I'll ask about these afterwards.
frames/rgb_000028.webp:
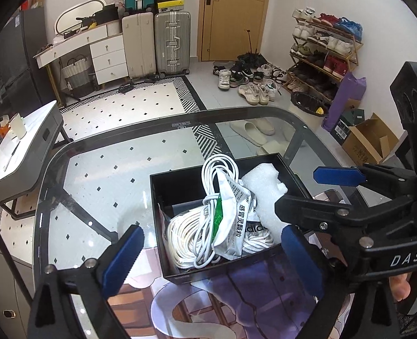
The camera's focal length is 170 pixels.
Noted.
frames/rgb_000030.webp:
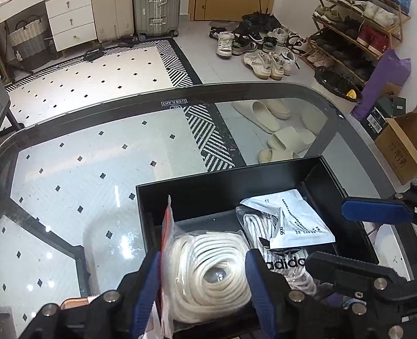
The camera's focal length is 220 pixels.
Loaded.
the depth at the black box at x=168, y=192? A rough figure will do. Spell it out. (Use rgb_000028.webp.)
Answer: Twenty-one centimetres.
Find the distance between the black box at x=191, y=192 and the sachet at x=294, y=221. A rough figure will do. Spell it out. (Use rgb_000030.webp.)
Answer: Ten centimetres.
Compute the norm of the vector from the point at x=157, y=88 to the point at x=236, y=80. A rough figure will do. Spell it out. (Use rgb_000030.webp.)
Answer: Forty-three centimetres.
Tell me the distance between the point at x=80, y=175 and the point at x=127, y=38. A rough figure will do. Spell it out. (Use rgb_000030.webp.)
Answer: One hundred twenty-two centimetres.
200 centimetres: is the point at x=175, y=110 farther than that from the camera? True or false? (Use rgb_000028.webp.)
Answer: False.
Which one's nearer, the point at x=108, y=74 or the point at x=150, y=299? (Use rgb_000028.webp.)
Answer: The point at x=150, y=299.
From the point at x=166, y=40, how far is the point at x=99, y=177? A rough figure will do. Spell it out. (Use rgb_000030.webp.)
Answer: One hundred twenty-four centimetres.
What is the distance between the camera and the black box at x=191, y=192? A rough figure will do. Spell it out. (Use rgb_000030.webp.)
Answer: Seventeen centimetres.
